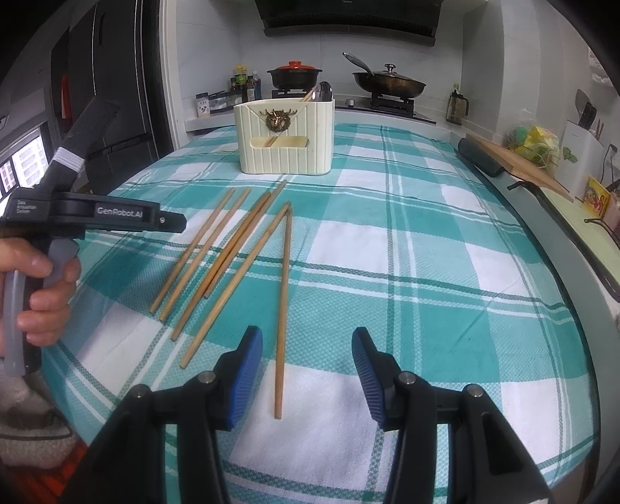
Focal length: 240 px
If I drew a straight line from the spot at x=442, y=372 to the spot at x=347, y=347, how long would it be?
(1) 44 cm
(2) 7 cm
(3) 13 cm
(4) 24 cm
2
what depth is the spot at x=170, y=292 at
(1) 9 cm
(2) 38 cm
(3) 19 cm
(4) 5 cm
3
how far the spot at x=367, y=409 from the spot at x=170, y=292
(1) 5 cm
(2) 3 cm
(3) 18 cm
(4) 10 cm
3
distance from camera to the spot at x=275, y=429?
(1) 3 cm
(2) 7 cm
(3) 5 cm
(4) 11 cm
4
how much farther is the spot at x=400, y=84 compared to the spot at x=442, y=372
(1) 244 cm
(2) 527 cm
(3) 113 cm
(4) 52 cm
4
In the actual world, the spot at x=465, y=334 is how far from the spot at x=275, y=429?
(1) 44 cm
(2) 26 cm
(3) 73 cm
(4) 16 cm
4
distance from camera to the spot at x=347, y=347?
(1) 9 cm
(2) 16 cm
2
